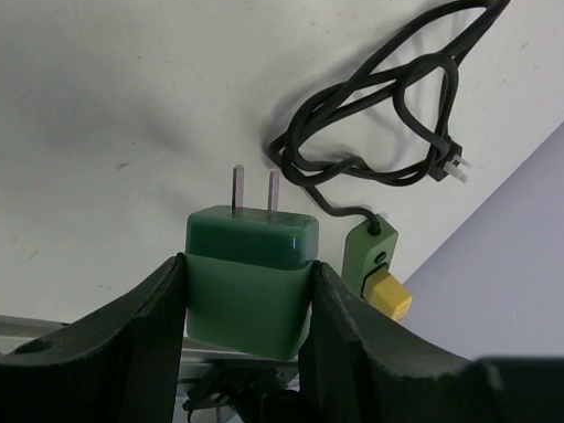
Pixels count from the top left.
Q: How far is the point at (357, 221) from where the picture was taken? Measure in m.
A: 0.431 m, roughly.
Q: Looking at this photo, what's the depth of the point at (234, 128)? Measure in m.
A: Approximately 0.251 m.
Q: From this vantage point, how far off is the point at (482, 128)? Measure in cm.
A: 47.9 cm or so.
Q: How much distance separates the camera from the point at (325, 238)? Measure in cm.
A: Estimated at 41.2 cm.
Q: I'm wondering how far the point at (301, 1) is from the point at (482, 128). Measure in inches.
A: Roughly 13.1 in.
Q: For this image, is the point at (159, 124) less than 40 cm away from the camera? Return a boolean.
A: True
